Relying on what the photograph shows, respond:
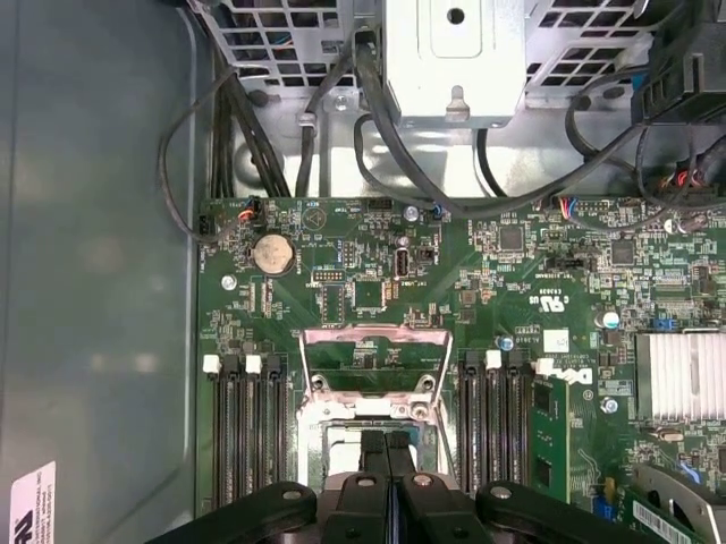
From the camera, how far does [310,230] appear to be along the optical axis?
0.23 metres

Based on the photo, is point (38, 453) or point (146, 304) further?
point (146, 304)

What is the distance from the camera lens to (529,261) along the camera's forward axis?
232 mm

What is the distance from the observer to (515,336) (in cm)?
23.0

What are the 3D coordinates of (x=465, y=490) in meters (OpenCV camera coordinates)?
(0.053, 0.106, 0.223)

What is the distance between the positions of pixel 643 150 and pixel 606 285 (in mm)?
71

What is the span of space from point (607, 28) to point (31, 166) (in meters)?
0.22

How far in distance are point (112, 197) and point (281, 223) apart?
0.300ft

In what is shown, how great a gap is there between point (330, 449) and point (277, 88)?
192 mm

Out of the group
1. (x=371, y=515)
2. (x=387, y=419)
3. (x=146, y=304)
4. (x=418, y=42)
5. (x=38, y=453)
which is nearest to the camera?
(x=371, y=515)

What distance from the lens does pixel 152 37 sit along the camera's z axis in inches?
7.36

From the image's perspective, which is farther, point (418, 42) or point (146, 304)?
point (146, 304)

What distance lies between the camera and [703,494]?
0.17 m

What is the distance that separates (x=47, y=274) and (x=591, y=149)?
0.759 ft

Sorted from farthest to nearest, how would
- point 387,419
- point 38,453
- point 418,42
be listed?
point 387,419 > point 418,42 > point 38,453

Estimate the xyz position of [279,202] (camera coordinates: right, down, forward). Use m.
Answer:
(-0.042, -0.039, 0.236)

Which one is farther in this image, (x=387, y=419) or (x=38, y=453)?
(x=387, y=419)

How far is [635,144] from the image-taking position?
233mm

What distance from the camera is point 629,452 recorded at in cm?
22.6

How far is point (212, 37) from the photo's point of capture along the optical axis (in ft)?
0.66

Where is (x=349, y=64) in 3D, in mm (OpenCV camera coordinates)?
(-5, -101, 213)

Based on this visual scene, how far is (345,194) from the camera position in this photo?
248 millimetres

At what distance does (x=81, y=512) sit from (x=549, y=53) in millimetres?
262
